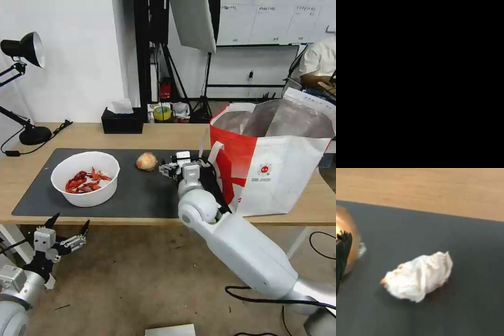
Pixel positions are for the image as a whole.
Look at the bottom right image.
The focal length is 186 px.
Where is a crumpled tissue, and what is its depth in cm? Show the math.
Position in the image: (418, 276)
Endpoints: (391, 294), (450, 257)
Apparent size = sqrt((450 - 391)^2 + (294 - 257)^2) = 70 px
Physical size ≈ 7.8 cm
Depth = focal length * physical size / apparent size = 186 * 7.8 / 70 = 20.7 cm
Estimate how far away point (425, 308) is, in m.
0.20
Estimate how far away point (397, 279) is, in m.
0.19
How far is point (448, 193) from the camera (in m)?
0.37
